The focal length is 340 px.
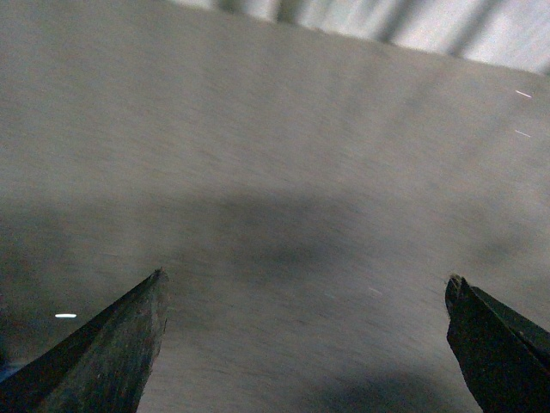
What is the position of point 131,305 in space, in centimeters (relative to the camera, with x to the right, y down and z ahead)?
(-3.4, 2.2, 8.1)

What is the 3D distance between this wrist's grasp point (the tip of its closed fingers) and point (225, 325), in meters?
0.20

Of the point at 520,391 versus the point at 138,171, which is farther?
the point at 138,171

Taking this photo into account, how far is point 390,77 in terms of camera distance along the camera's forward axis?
0.58 meters

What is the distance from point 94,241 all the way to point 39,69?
218mm

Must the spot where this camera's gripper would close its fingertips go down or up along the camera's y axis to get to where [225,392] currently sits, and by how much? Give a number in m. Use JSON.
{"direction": "down", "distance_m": 0.114}

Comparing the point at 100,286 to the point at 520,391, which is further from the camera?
the point at 100,286

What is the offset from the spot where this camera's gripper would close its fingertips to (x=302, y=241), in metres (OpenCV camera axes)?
(0.020, 0.009, 0.252)

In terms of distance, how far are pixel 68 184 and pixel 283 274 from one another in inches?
8.28

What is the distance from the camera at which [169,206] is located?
32.7 cm

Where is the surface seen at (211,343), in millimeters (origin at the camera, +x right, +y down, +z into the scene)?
(-50, 104, 270)

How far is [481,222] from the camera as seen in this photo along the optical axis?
458mm

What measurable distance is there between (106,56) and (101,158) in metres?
0.16

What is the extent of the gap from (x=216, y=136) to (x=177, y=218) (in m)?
0.12

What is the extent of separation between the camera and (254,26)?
0.57m

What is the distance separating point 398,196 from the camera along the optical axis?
43.6 cm

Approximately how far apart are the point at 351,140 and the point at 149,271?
0.32 metres

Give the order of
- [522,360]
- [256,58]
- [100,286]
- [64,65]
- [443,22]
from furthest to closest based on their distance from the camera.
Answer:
[443,22] > [256,58] > [64,65] > [100,286] > [522,360]

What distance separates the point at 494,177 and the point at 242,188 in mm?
407

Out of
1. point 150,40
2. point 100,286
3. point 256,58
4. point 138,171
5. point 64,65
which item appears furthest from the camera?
point 256,58

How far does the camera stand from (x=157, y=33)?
468 mm

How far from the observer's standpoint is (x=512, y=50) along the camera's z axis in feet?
2.09

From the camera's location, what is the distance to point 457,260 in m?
0.41

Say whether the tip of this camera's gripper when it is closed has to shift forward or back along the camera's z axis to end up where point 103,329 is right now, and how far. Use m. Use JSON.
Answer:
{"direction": "back", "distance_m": 0.028}

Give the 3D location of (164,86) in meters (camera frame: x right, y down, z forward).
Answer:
(-0.134, -0.152, 0.415)

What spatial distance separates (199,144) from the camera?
383mm
